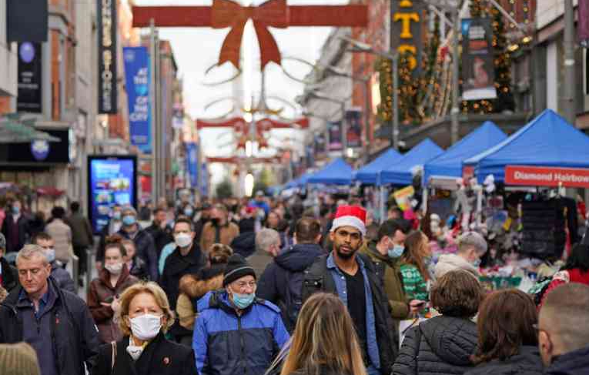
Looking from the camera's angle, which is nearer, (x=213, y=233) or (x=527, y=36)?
(x=213, y=233)

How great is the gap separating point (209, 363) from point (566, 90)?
10465 mm

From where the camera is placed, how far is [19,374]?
13.1ft

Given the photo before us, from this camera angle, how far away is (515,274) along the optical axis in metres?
15.5

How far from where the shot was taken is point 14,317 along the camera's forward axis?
7.91m

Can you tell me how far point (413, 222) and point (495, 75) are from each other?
11.3 metres

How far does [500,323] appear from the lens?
5701 millimetres

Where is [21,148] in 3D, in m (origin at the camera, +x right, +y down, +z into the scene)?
(-9.27, -1.34, 46.86)

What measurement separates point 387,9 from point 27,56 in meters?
30.3

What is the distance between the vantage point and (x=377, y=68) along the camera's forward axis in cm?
6102

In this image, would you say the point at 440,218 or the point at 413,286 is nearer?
the point at 413,286

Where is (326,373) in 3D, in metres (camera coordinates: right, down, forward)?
(0.13, 0.74, 5.50)

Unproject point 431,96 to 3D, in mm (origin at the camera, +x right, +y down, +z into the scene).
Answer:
(4727, -3135, 47849)

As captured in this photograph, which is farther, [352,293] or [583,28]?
[583,28]

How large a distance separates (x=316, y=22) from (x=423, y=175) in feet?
66.7

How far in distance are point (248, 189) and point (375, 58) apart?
1127 centimetres

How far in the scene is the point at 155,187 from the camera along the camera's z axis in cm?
4032

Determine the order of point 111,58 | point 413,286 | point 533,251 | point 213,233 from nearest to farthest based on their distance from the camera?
point 413,286 < point 533,251 < point 213,233 < point 111,58

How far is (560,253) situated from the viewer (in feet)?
53.5

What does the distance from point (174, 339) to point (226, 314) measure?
2806 mm

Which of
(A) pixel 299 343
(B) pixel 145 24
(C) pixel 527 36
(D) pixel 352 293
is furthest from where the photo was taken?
(B) pixel 145 24

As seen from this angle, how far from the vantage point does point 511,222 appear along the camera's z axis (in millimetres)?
18919

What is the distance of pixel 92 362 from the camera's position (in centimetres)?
800
